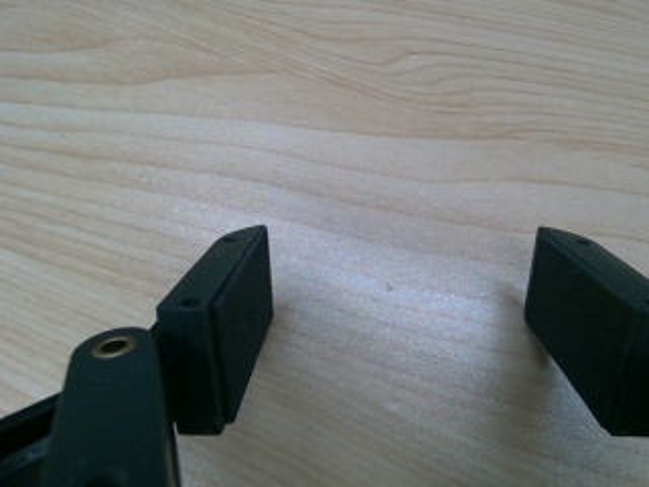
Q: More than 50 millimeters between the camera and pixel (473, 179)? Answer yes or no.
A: Yes
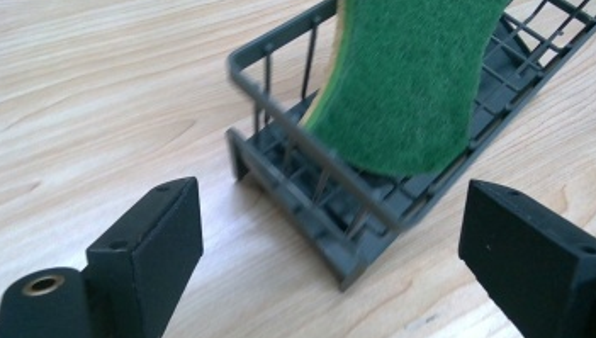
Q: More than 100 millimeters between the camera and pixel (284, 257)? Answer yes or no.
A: Yes
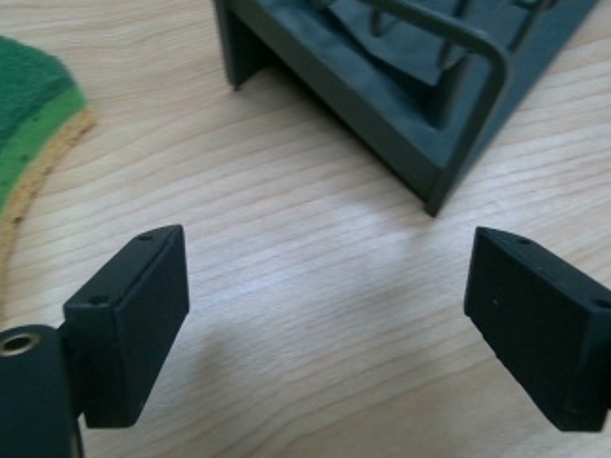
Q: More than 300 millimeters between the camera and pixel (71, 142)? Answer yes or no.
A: No
